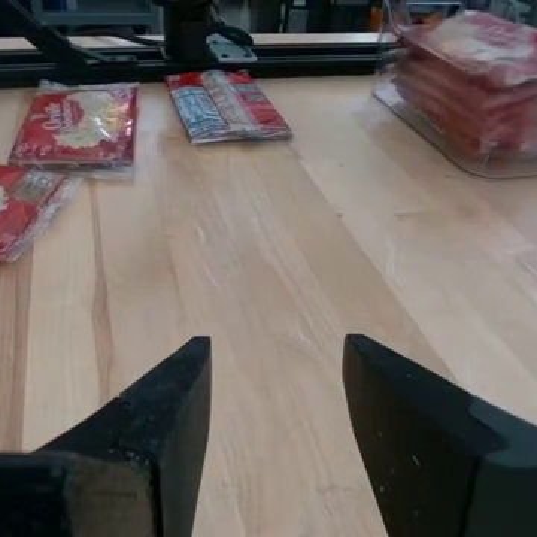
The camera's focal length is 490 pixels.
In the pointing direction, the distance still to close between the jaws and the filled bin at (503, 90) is thirty-five centimetres.
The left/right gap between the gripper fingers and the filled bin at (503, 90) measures twenty-two centimetres to the right.
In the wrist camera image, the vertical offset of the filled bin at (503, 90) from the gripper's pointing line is six centimetres up.
